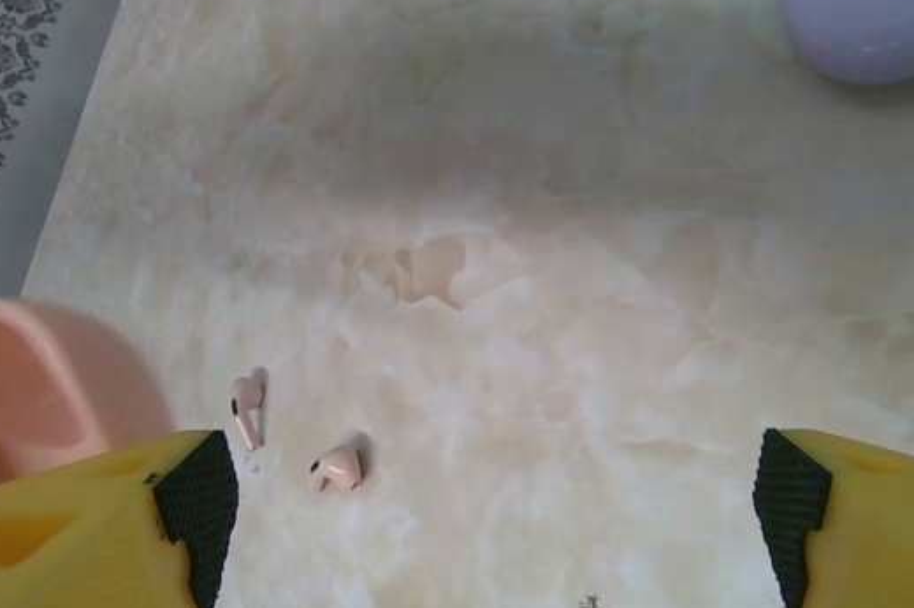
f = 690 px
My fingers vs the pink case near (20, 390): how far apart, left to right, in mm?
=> For the pink case near (20, 390): 61 mm left.
